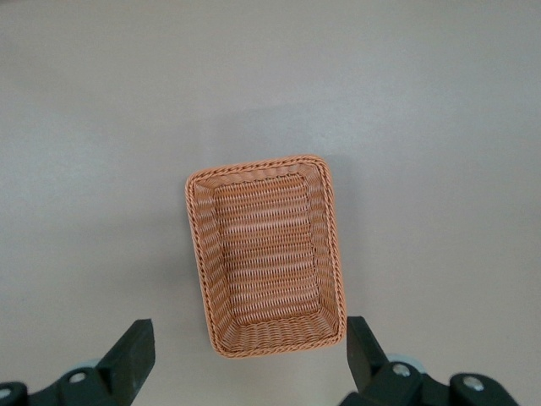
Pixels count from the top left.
In the actual world, pixel (x=332, y=57) is how far from pixel (x=337, y=90)?
Options: 2.6 cm | 5.7 cm | 1.2 cm
Answer:
5.7 cm
How far is pixel (x=391, y=59) from where the picture was taken?
Options: 13.6 cm | 117.5 cm | 27.9 cm | 57.2 cm
Answer:
57.2 cm
how far pixel (x=118, y=53) from pixel (x=308, y=378)
Options: 35.7 cm | 70.9 cm
Answer:
70.9 cm
Depth estimate for pixel (x=416, y=155), please.
Options: 59.2 cm | 38.4 cm
Answer:
59.2 cm
Length of the straight line joining pixel (x=391, y=59) and pixel (x=459, y=238)?
Options: 35.0 cm | 52.8 cm | 15.4 cm | 23.2 cm
Answer:
35.0 cm
Give me the depth of pixel (x=332, y=57).
Options: 23.2 cm | 57.3 cm | 36.5 cm
Answer:
57.3 cm
